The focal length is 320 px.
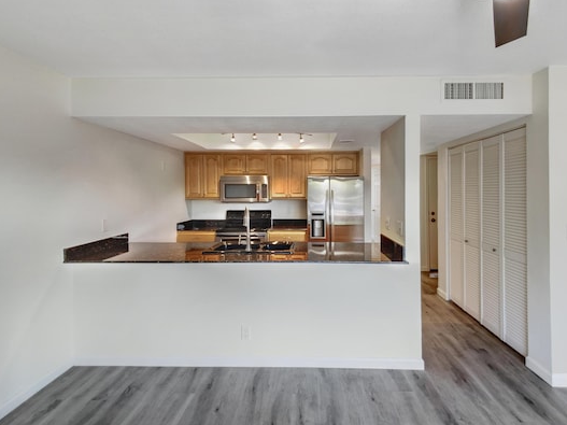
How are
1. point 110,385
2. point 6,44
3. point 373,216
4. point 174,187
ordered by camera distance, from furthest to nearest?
point 373,216, point 174,187, point 110,385, point 6,44

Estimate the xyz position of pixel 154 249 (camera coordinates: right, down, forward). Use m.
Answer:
(-1.30, 0.37, 3.31)

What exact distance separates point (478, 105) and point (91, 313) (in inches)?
141

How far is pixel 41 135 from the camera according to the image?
2.40 metres

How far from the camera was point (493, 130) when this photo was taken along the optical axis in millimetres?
2831

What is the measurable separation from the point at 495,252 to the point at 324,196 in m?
2.43

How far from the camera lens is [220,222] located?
5567mm

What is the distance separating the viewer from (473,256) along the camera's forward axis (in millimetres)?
3311

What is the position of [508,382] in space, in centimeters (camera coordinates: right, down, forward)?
(170, 128, 226)

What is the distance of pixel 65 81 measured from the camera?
2.58 metres

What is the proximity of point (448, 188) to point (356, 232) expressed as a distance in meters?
1.47

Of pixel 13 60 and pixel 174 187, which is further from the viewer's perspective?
pixel 174 187

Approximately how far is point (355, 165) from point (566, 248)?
10.3ft

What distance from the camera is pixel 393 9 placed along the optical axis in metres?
1.53

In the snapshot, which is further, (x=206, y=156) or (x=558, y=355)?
(x=206, y=156)

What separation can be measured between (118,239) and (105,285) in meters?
0.57

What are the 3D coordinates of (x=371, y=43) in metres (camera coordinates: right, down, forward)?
(0.54, -1.03, 1.88)

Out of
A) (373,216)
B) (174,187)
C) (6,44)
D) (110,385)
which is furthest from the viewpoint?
(373,216)

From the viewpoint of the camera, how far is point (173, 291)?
273 centimetres

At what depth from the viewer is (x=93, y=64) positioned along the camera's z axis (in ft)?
7.67

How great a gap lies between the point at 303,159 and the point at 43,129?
341cm

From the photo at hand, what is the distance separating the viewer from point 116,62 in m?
2.30
